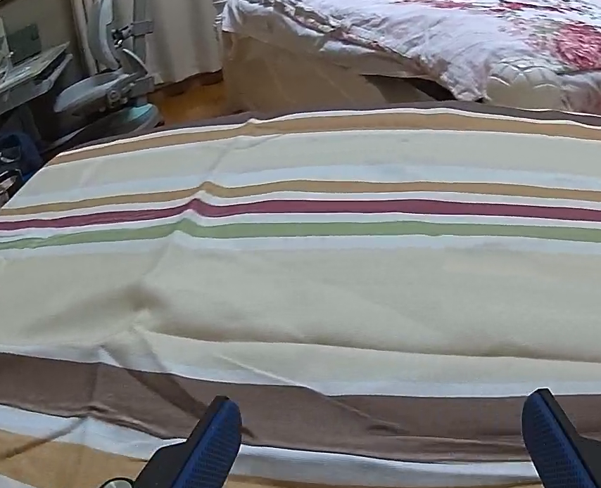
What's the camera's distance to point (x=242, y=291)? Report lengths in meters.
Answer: 0.200 m or so.
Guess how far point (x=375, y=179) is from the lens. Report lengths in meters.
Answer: That's 0.257 m.
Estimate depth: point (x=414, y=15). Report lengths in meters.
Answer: It's roughly 0.592 m from the lens.
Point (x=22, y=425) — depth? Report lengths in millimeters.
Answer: 159 mm or so.
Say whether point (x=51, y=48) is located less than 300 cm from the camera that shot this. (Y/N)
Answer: Y
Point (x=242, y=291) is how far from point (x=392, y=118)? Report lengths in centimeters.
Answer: It's about 19.7 cm.
